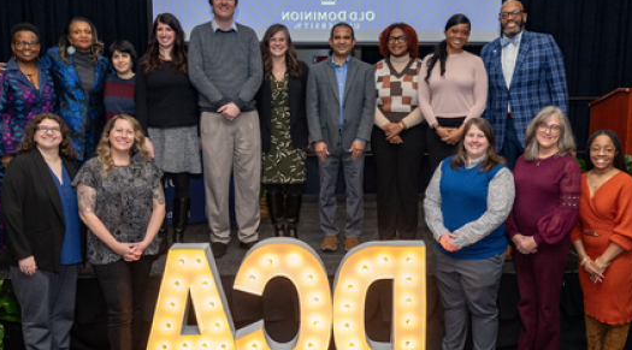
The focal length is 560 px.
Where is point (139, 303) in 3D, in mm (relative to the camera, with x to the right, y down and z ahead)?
(-846, 617, 2681)

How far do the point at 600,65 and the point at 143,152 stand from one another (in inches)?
196

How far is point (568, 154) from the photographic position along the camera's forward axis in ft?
8.20

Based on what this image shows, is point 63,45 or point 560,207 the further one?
point 63,45

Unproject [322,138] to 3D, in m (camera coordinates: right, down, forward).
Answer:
(0.04, -0.21, 3.27)

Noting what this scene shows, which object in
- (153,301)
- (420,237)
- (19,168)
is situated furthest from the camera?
(420,237)

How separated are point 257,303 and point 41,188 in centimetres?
118

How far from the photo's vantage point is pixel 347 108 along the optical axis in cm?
321

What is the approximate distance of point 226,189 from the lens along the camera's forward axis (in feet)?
10.6

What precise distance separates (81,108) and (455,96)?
7.04 feet

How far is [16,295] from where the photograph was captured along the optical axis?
8.51ft

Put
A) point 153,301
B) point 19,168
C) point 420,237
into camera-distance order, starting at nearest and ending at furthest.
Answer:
1. point 19,168
2. point 153,301
3. point 420,237

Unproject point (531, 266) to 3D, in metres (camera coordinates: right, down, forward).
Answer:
(1.03, 0.44, 2.63)

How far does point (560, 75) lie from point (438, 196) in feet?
3.59

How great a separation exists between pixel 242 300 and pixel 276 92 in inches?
47.2

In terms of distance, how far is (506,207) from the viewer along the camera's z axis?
2470 millimetres

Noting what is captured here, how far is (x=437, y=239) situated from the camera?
2628mm

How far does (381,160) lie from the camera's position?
129 inches

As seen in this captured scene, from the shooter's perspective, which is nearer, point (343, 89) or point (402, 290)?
point (402, 290)

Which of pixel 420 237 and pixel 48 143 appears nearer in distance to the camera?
pixel 48 143

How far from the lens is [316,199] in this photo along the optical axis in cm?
534

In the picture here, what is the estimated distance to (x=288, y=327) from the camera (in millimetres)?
2966

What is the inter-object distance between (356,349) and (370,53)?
11.7 feet
